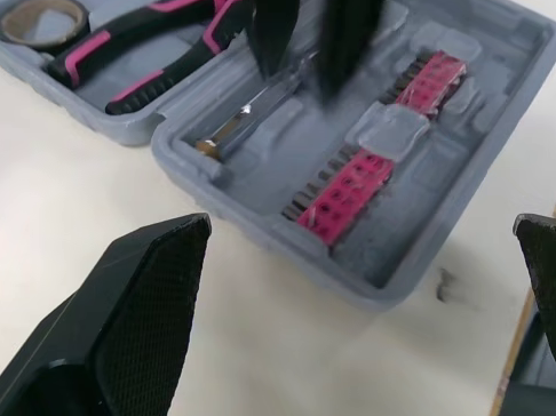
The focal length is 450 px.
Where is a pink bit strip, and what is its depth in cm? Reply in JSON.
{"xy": [356, 180], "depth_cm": 18.2}
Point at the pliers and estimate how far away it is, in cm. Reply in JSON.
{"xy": [152, 29], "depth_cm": 22.8}
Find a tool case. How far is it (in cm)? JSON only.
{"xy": [478, 167], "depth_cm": 19.1}
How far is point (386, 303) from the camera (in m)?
0.153
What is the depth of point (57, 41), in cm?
21.8
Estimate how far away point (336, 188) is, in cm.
18.0
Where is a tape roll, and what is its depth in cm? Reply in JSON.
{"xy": [38, 20], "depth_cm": 22.7}
